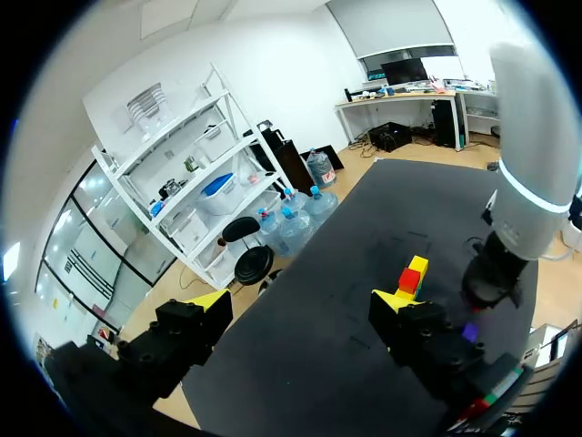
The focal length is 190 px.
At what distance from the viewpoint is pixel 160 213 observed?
1087mm

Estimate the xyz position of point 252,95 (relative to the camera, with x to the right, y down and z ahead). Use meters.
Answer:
(-0.519, -1.394, 1.722)

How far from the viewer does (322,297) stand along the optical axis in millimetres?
438

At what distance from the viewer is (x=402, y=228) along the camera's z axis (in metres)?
0.472

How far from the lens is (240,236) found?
1310 millimetres

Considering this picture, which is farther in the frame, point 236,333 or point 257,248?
point 257,248

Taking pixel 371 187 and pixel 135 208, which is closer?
pixel 371 187

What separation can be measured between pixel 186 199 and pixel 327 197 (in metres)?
1.269

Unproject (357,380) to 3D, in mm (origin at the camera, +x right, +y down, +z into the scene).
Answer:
(110, 297, 257)

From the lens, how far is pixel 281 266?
66.14 inches

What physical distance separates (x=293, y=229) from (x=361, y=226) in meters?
0.826

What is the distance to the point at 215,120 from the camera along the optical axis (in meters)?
1.549

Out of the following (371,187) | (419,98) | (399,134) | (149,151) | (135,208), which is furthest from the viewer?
(399,134)

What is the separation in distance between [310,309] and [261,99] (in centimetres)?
214.2

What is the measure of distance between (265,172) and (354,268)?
59.97 inches

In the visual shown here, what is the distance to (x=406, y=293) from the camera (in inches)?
10.39

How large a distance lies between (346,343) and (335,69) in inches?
123.29

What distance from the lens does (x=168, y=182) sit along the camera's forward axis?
115.7cm

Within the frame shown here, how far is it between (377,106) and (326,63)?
43.54 inches

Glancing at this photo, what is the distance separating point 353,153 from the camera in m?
2.551

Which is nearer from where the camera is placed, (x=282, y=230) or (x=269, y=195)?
(x=282, y=230)

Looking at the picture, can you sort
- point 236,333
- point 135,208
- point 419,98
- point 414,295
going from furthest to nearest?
point 419,98, point 135,208, point 236,333, point 414,295

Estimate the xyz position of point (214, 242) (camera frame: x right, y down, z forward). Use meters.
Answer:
(-0.773, 0.184, 1.607)
